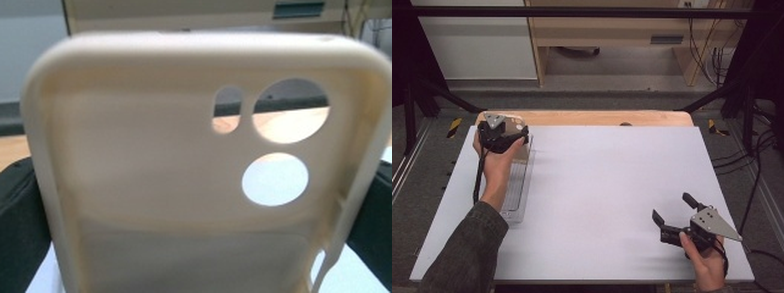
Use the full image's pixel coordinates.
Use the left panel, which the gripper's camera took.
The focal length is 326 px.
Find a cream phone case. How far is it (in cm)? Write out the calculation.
Location: (203, 194)
Edge pixels: (38, 180), (371, 180)
Span in pixels = 371 - 38 = 333 px
Physical span ≈ 8.2 cm
Depth = focal length * physical span / span in pixels = 326 * 8.2 / 333 = 8.0 cm
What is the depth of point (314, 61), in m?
0.07
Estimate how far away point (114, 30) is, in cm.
126.2
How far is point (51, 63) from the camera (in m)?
0.06
